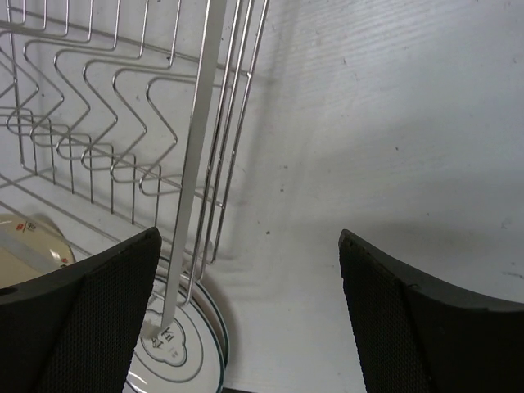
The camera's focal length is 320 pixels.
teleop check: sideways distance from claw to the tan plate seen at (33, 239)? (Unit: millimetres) Left: 319 millimetres
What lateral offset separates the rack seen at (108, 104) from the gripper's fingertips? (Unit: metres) Left: 0.156 metres
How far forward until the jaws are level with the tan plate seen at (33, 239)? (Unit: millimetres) Approximately 159 millimetres
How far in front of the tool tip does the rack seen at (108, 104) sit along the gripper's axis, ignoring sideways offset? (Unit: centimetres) Approximately 20.6 centimetres
